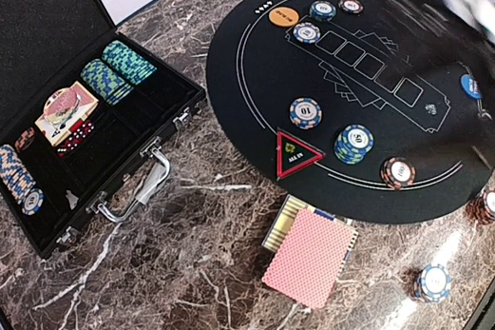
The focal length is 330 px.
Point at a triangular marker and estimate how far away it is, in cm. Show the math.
Pixel: (296, 155)
Opposite edges: (277, 154), (324, 154)
Size in pixels = 324 - 277 = 47 px
Physical size ≈ 5.8 cm
Distance from the camera = focal length * physical size / size in pixels = 330 * 5.8 / 47 = 40.7 cm
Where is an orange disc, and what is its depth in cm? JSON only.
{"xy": [284, 17], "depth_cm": 47.0}
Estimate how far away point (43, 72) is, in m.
0.395
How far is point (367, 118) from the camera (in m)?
0.411
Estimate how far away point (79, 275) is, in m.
0.363
